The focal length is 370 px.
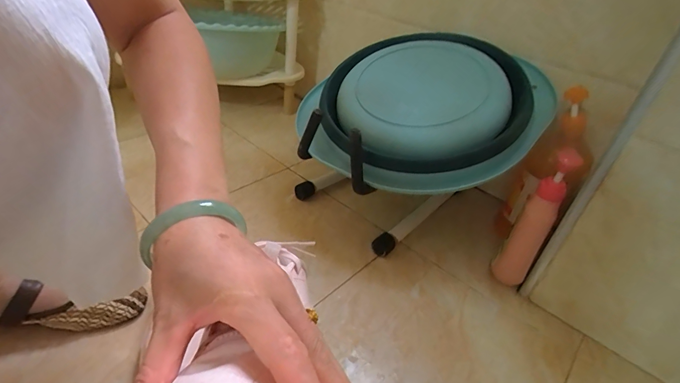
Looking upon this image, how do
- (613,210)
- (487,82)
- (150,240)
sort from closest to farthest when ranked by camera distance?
(150,240) < (613,210) < (487,82)

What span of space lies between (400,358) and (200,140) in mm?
371

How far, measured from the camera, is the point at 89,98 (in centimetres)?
22.1

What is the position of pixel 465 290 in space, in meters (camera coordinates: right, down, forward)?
(0.200, 0.157, 0.581)

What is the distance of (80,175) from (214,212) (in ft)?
0.39

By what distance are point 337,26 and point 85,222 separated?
799 millimetres

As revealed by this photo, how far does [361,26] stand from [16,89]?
31.52 inches

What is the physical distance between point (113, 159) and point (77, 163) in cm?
3.0

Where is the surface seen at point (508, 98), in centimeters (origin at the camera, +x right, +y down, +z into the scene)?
(26.0, -14.3, 56.4)

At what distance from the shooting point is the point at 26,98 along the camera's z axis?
198 millimetres

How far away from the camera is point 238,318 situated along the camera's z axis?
180 mm

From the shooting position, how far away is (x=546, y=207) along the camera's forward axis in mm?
535

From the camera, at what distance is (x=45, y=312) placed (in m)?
0.42

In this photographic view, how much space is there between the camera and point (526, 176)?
619mm

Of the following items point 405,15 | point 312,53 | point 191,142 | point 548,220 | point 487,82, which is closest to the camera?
point 191,142

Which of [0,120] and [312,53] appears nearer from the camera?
[0,120]

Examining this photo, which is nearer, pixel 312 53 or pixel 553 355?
pixel 553 355

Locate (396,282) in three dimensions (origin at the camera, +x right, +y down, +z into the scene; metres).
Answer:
(0.089, 0.143, 0.577)

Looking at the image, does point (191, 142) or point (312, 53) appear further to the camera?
point (312, 53)

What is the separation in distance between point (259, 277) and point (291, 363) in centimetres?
4.8

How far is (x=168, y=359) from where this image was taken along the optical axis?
18.5 cm

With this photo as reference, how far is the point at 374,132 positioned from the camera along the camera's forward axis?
556 millimetres

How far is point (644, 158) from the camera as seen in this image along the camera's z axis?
40.7 centimetres
